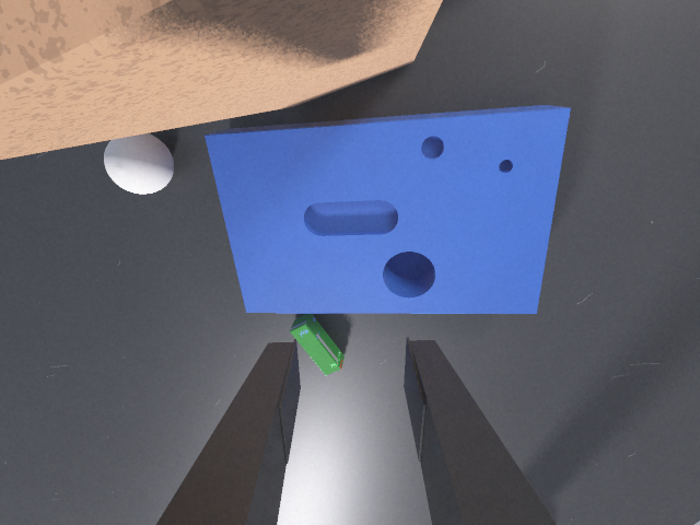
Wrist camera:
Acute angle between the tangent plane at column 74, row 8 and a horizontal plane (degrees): 0°
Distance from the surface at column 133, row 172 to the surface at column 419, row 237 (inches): 7.0 inches
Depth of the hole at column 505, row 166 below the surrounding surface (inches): 0.2 inches
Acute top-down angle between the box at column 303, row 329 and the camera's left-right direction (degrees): 57°
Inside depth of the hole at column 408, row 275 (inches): 1.1 inches
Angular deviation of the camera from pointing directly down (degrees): 27°
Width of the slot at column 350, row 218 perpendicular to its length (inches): 0.8 inches
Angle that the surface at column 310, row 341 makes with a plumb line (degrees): 89°
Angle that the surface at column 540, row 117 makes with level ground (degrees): 0°
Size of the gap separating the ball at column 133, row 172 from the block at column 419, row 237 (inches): 1.5 inches
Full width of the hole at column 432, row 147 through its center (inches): 0.5 inches
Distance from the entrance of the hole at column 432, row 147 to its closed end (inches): 0.2 inches
